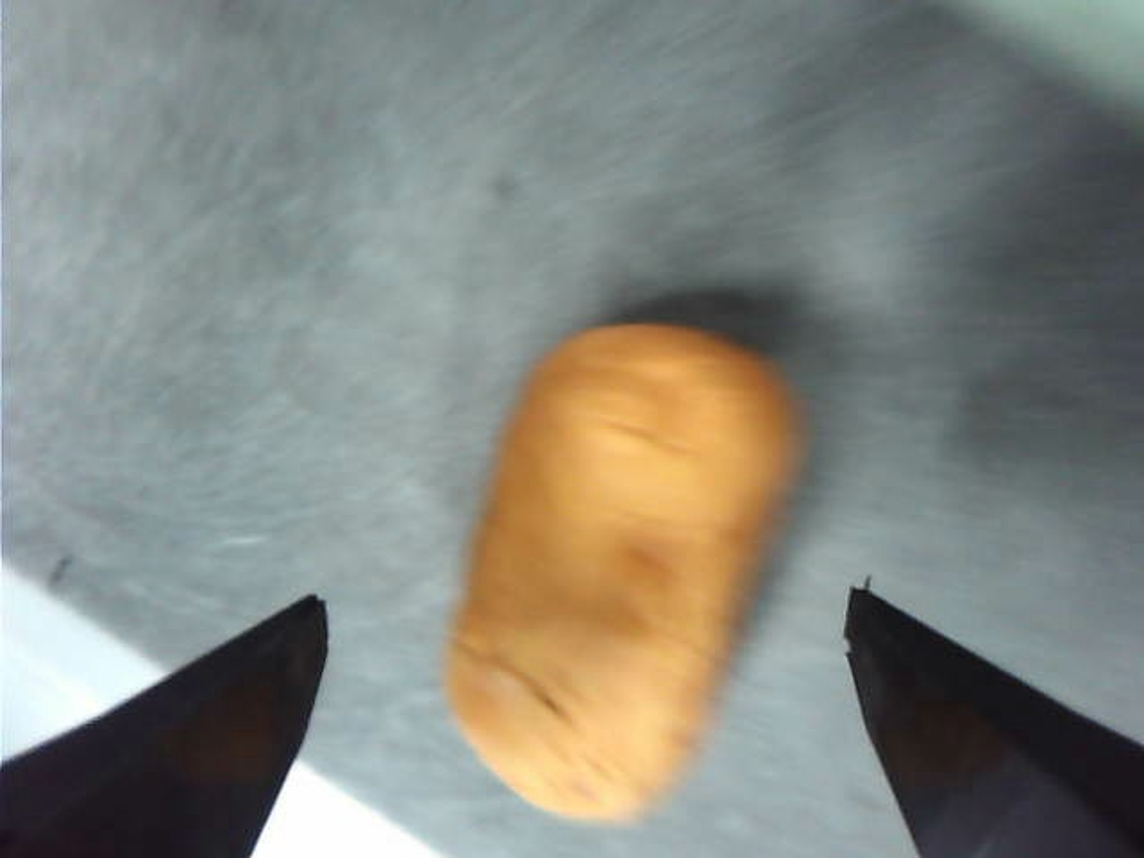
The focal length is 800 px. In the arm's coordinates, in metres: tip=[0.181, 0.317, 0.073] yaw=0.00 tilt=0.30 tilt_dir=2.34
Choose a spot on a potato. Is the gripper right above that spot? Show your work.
Potato: pixel (646, 469)
Where the gripper would land: (592, 619)
Offset right in the picture ≈ 0.007 m
Offset up in the picture ≈ 0.024 m
Picture right, in the arm's axes = (cos(yaw), sin(yaw)) = (cos(0.00), sin(0.00)) = (1.000, 0.000)
Picture up, in the arm's axes = (-sin(yaw), cos(yaw)) = (0.000, 1.000)
Move = offset right × picture right + offset up × picture up = 0.007 × (1.000, 0.000) + 0.024 × (0.000, 1.000) = (0.007, 0.024) m
Goal = tip + move = (0.181, 0.317) + (0.007, 0.024) = (0.188, 0.341) m
Distance to move = √(0.007² + 0.024²) = 0.025 m
Lined up (within 0.02 m)? 0.025 ≥ 0.02, so no
